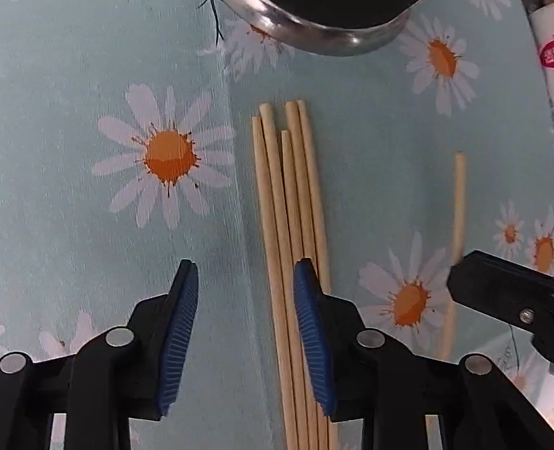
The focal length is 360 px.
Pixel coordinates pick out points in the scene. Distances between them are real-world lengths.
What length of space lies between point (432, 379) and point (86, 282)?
0.392ft

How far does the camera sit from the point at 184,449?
0.458ft

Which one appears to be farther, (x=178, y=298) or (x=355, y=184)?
(x=355, y=184)

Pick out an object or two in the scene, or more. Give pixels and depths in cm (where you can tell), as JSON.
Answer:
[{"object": "metal base ring", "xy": [304, 27]}, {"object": "daisy tablecloth", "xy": [60, 115], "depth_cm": 11.6}]

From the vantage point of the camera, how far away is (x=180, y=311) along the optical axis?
98mm

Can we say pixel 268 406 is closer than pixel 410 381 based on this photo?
No

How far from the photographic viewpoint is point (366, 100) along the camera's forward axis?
0.16m

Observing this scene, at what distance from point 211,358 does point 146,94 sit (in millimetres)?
109

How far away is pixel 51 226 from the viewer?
118 mm

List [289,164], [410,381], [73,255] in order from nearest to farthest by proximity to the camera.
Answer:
[410,381]
[73,255]
[289,164]

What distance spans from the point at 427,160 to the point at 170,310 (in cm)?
14.1

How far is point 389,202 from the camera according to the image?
0.537 ft

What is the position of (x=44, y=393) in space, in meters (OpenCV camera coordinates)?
(-0.052, 0.041, 0.065)

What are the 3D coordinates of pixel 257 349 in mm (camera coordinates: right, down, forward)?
(-7, 53, 147)

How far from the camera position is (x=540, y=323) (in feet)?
0.33

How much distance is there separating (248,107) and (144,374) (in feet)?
0.35

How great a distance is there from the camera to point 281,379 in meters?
0.15

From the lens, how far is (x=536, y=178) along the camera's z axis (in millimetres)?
205
